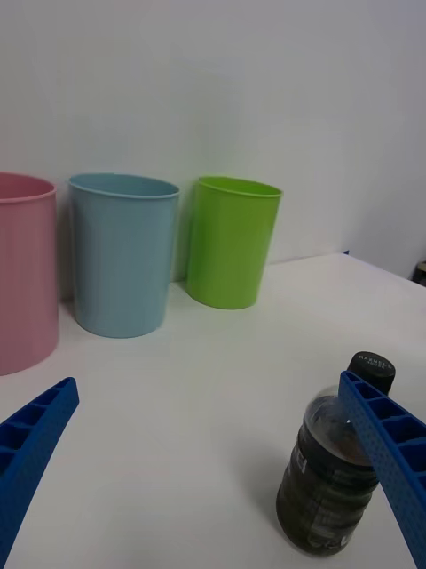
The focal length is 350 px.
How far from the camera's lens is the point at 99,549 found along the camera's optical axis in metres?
0.277

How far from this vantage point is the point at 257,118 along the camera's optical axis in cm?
68.7

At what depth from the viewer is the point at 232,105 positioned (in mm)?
641

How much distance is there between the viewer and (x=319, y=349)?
0.591 m

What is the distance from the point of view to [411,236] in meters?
1.373

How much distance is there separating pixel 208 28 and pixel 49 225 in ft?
1.348

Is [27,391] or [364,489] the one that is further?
[27,391]

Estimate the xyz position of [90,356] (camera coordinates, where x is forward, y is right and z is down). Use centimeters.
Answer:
(49.7, -17.4, 10.0)

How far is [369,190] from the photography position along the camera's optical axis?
1045 mm

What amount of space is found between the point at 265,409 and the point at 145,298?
0.775ft

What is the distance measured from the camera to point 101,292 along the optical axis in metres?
0.511

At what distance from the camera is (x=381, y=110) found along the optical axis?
0.907m

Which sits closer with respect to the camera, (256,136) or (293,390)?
(293,390)

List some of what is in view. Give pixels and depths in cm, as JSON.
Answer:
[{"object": "bottle", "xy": [335, 470], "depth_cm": 25.4}]

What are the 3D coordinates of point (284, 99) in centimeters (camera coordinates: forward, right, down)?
(70.6, 14.8, -38.1)

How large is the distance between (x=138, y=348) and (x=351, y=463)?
35.2 centimetres

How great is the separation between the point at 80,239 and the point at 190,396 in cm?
26.5

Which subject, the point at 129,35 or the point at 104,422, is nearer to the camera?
the point at 104,422
